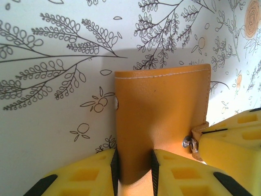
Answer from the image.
how much do we shift the wrist sideways to center the fingers on the snap stud seen at (187, 142)
I need it in cm.
Answer:
3.6 centimeters to the right, more or less.
how much do we shift the wrist sideways to center the fingers on the orange cover seen at (161, 118)
I need it in cm.
Answer:
1.5 centimeters to the right, more or less.
Approach-axis distance from fingertips to the snap stud seen at (187, 142), please. I need it in cm.
Answer:
Around 1.5 centimeters forward.
How much farther forward along the gripper's pointing direction is the orange cover seen at (161, 118) than the fingertips? I need it in cm.
Answer:
About 0.6 centimeters along the axis.
